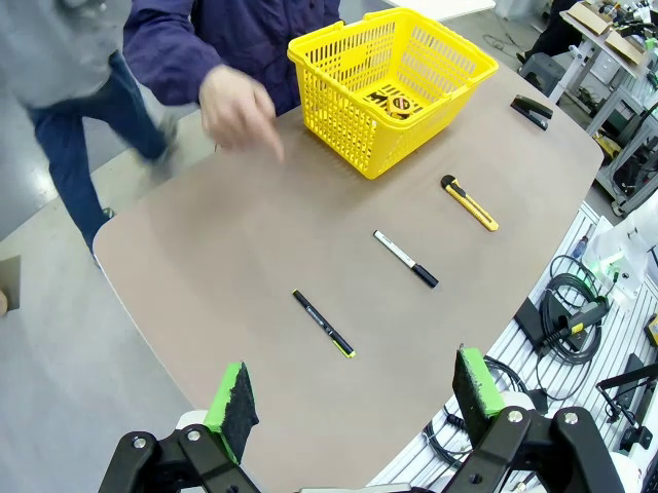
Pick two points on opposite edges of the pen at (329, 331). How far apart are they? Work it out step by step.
Real size ~ 13.3 cm
Opposite edges: (293, 291), (353, 357)
Apparent size = sqrt((353 - 293)**2 + (357 - 291)**2) = 89 px
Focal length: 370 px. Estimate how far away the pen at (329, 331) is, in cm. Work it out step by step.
Depth = focal length * real size / apparent size = 370 * 13.3 / 89 = 55.3 cm
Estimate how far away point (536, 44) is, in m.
2.25
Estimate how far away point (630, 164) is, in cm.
180.6
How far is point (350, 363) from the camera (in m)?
0.53
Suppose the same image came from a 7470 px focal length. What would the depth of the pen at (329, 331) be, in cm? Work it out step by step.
Depth = focal length * real size / apparent size = 7470 * 13.3 / 89 = 1116.3 cm
